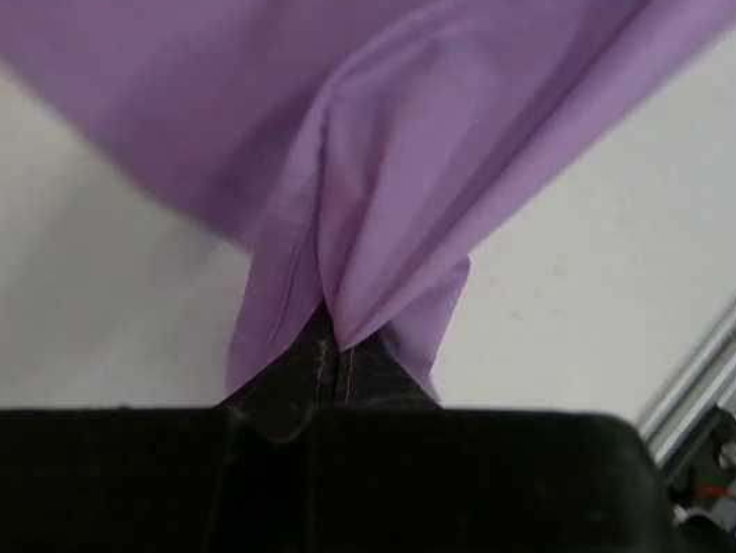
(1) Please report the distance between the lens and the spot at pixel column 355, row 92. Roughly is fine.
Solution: around 21 cm
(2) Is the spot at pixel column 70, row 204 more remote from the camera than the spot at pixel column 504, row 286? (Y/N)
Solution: N
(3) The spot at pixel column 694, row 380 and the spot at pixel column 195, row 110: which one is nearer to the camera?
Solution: the spot at pixel column 195, row 110
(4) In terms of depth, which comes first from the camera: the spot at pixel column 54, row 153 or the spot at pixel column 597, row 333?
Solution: the spot at pixel column 54, row 153
